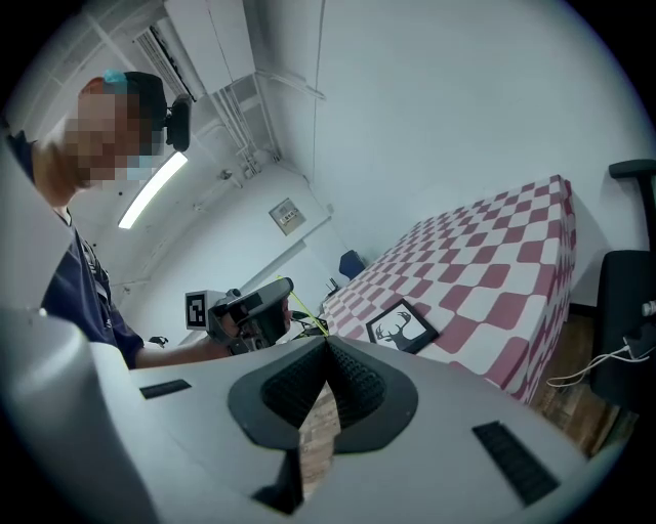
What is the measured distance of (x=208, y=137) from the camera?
146.4 cm

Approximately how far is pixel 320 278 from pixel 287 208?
4.665ft

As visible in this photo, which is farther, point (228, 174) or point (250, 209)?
point (250, 209)

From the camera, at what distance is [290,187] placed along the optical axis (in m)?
2.70

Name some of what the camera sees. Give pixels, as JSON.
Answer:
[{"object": "stick", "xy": [304, 309]}]

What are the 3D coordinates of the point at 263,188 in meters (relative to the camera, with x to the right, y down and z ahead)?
(-1.192, -1.332, 2.645)

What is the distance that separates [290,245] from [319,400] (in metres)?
2.30

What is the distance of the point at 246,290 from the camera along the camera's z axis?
263.6 cm

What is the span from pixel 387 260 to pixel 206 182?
9.911ft

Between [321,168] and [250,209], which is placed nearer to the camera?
[321,168]

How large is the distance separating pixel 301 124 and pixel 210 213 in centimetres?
233.8

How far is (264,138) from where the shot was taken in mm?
2116

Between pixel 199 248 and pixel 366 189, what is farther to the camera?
pixel 199 248

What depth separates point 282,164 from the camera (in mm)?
2660

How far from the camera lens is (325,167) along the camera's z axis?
1786 millimetres

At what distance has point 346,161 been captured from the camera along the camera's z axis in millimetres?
1361

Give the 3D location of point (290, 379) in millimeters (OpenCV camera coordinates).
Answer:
(-20, 66, 72)

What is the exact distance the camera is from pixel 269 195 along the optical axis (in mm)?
2658
